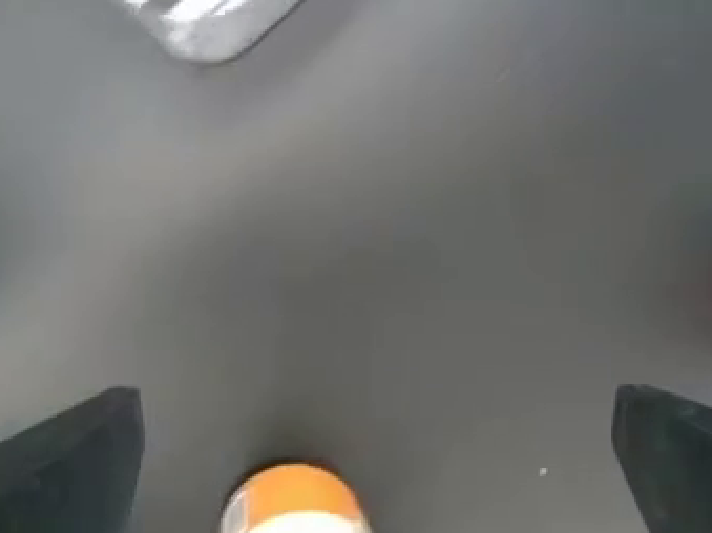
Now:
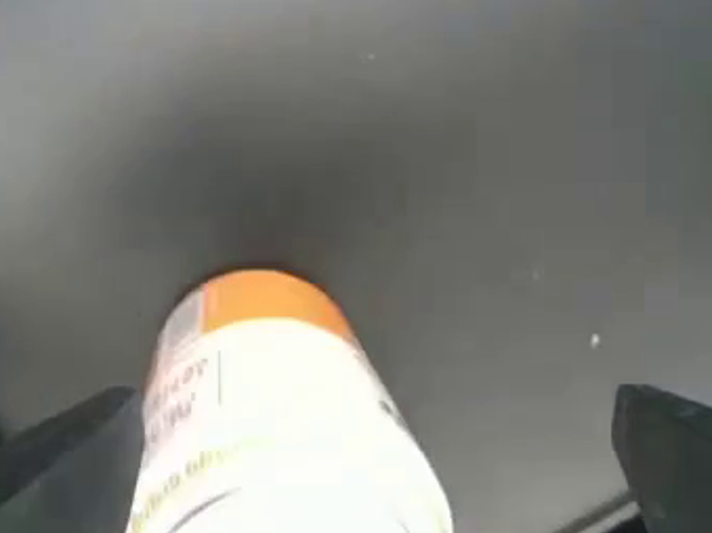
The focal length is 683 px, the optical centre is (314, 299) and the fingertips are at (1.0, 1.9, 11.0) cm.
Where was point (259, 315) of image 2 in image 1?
[287, 510]
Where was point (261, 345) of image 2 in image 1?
out of view
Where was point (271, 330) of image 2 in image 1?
[296, 523]
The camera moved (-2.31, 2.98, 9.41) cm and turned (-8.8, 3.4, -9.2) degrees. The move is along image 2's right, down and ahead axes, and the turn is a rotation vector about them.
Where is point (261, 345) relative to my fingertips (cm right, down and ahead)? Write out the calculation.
Match in image 1: out of view, so can't triangulate
Estimated depth ≈ 16.8 cm
Right of the camera = (x - centre x) · depth / focal length = (261 - 314) · 16.8 / 683 = -1.3 cm
Down from the camera = (y - centre y) · depth / focal length = (345 - 299) · 16.8 / 683 = 1.1 cm
From the fingertips = (right, down, depth) - fingertips = (-1.3, 1.1, 16.8) - (1.0, 1.9, 11.0) = (-2.3, -0.8, 5.8) cm
Between the fingers? no
